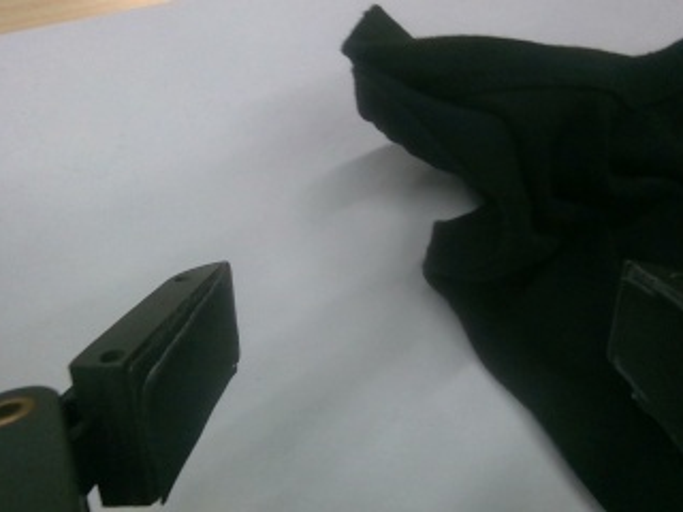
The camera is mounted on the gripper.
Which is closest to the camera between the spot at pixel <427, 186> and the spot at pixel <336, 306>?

spot at pixel <336, 306>

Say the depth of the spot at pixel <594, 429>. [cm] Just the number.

13.9

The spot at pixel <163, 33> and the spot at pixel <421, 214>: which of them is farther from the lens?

spot at pixel <163, 33>

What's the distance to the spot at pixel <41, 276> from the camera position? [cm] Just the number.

16.3

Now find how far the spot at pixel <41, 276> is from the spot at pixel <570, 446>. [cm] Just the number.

18.4

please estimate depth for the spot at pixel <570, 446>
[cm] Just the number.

14.3

